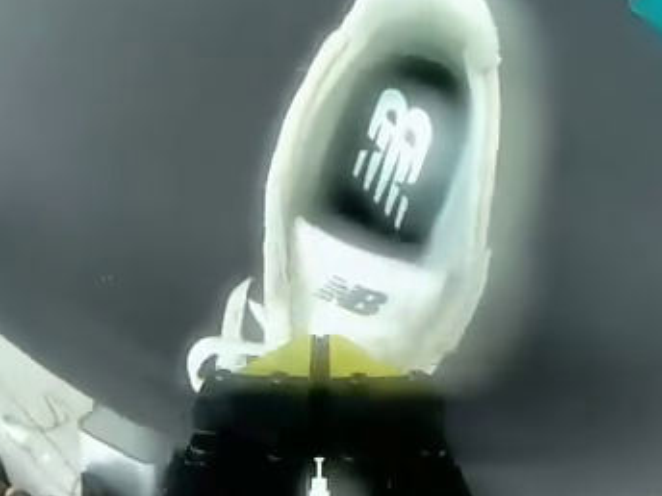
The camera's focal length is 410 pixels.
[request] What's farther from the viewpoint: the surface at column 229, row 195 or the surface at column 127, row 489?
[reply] The surface at column 127, row 489.
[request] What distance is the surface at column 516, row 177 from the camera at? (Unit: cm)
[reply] Roughly 21.5cm.
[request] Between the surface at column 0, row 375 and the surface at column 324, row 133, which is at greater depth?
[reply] The surface at column 0, row 375.
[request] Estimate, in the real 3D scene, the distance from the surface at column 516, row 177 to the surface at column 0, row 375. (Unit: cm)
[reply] Roughly 184.2cm.
